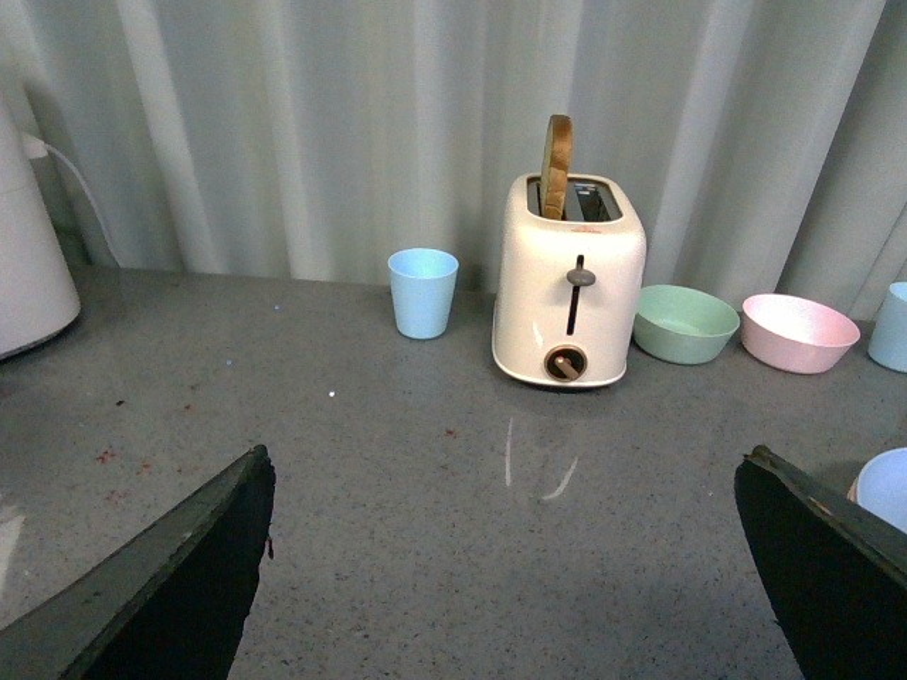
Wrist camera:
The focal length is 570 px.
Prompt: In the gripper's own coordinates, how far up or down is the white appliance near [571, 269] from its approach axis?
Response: You'd move 4.5 in down.

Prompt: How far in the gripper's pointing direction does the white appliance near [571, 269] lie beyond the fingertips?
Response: That'd be 14.8 in.

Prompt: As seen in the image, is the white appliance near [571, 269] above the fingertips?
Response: Yes.

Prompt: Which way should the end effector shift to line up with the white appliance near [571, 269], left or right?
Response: Right, that's it.

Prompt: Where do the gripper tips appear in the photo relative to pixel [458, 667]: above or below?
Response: In the photo, the gripper tips are above pixel [458, 667].

